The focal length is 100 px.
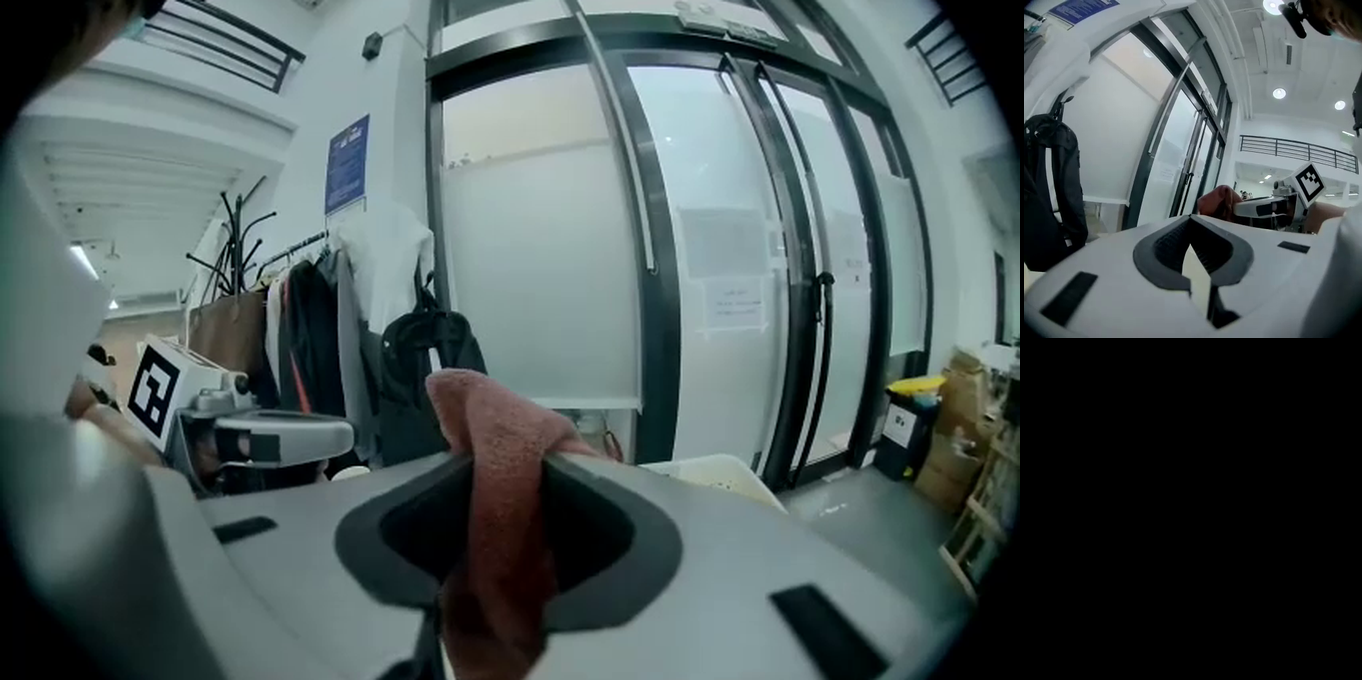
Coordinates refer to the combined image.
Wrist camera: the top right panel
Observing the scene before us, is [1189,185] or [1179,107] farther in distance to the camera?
[1189,185]

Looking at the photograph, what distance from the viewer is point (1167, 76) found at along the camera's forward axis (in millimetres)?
1034

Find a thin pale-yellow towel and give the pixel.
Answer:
(1196, 277)

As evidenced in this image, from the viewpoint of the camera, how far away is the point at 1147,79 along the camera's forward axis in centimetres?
83.1

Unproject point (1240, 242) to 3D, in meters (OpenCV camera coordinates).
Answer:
(0.031, 0.048, 0.054)

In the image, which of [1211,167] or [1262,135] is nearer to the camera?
[1211,167]

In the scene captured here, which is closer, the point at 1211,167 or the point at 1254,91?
the point at 1211,167

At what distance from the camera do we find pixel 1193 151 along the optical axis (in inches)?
68.21

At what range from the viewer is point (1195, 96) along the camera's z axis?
1.521m

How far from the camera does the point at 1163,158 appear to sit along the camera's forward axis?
49.36 inches

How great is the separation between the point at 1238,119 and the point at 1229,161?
6.124 feet

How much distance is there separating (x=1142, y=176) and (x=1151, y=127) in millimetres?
550

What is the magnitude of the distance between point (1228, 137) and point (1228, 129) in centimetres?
33.4

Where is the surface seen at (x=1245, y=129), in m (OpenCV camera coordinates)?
(2.452, -1.844, 4.171)

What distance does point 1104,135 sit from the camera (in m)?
0.650

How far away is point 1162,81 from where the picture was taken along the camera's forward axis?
994 millimetres

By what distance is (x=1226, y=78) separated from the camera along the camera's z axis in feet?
8.283

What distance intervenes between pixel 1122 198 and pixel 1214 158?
2.398 m
